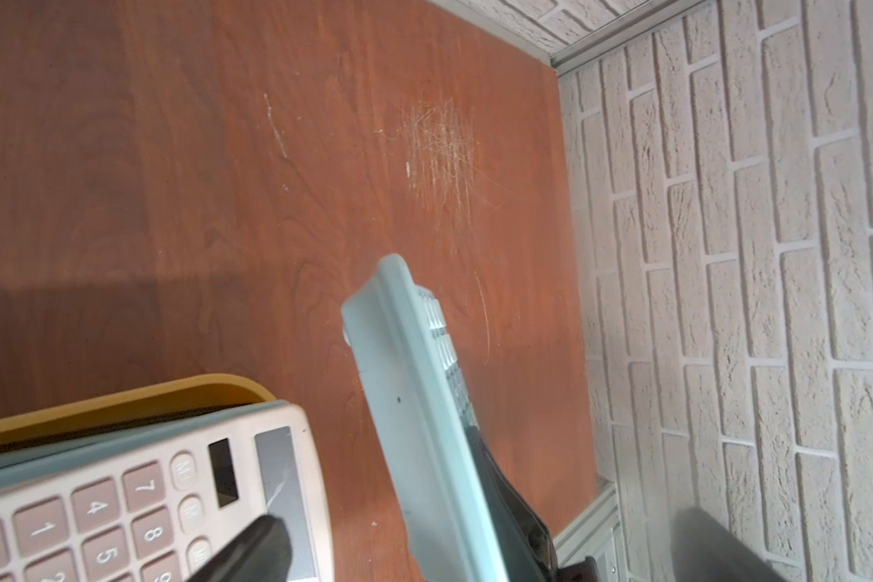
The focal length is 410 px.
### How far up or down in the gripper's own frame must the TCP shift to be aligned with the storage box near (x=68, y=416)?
58 millimeters down

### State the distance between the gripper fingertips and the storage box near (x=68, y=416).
roughly 242 millimeters

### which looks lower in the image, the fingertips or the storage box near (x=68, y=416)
the fingertips

